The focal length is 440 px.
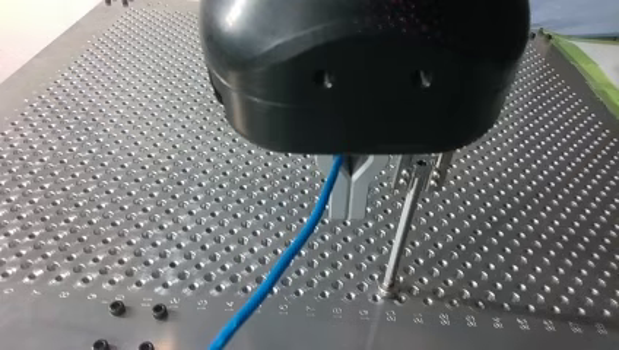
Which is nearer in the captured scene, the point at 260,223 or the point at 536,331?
the point at 536,331

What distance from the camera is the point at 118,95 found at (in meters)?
0.55

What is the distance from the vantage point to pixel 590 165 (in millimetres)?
504

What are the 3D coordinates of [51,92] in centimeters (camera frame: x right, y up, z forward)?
(-31.9, 11.7, 54.1)

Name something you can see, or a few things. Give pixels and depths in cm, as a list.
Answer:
- thin post [400,234]: 30.8 cm
- clip [422,166]: 26.8 cm

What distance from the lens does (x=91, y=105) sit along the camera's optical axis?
52.4 cm

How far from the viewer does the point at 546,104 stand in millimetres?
613

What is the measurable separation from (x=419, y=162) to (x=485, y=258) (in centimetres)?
15.7

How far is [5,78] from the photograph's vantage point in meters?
0.57

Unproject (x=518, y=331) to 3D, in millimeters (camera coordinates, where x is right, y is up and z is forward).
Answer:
(150, -105, 328)

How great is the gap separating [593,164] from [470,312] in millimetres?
289

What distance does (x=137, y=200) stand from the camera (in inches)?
16.11

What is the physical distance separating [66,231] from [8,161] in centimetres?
12.9

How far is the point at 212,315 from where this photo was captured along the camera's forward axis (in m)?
0.32

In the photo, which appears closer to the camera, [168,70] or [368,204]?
[368,204]

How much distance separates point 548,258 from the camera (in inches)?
15.22

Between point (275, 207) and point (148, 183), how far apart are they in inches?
4.97

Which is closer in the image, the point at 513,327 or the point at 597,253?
the point at 513,327
